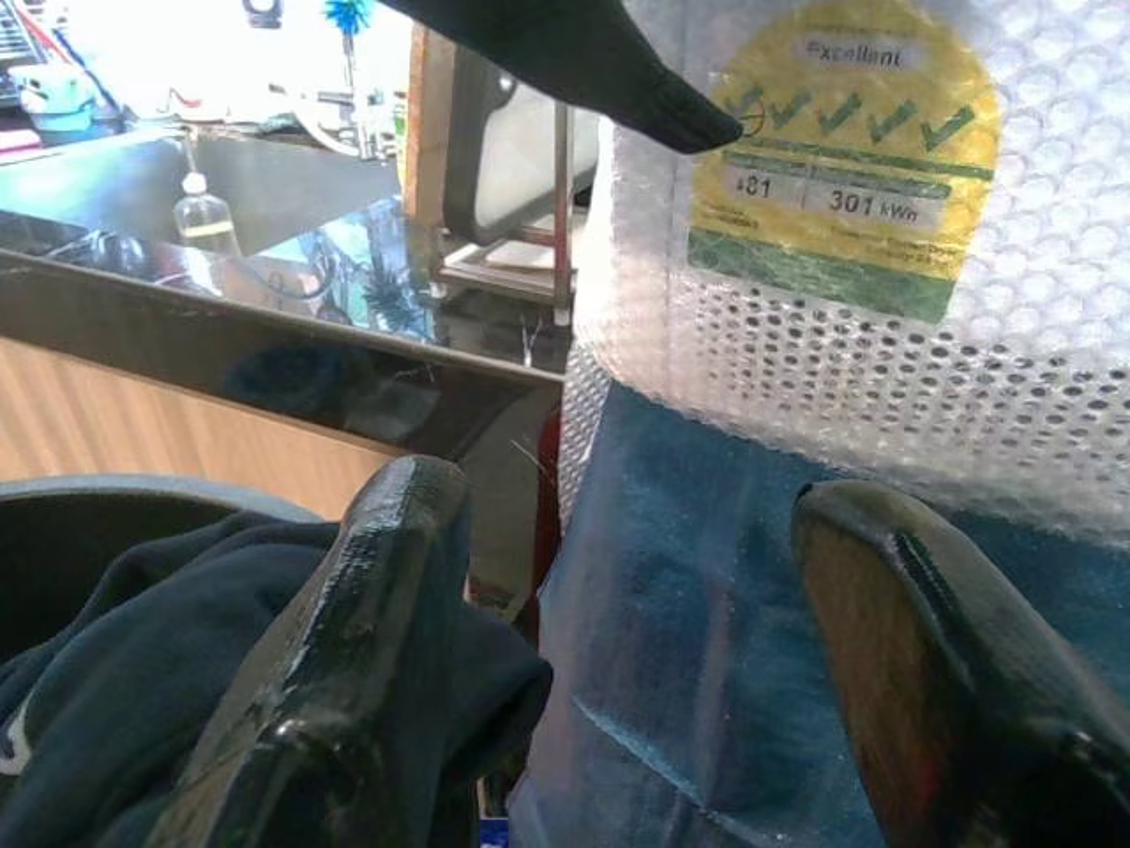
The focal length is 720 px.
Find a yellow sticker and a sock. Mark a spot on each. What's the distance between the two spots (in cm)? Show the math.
Yellow sticker: at (850, 195), depth ≈ 20.8 cm
Sock: at (578, 52), depth ≈ 12.7 cm
Gap across the image ≈ 8.1 cm
Depth gap = 20.8 - 12.7 = 8.1 cm
Total distance = √(gap across the image² + depth gap²) = √(8.1² + 8.1²) = 11.5 cm
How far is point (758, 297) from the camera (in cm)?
24.3
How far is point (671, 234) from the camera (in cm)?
25.4
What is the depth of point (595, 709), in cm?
43.0
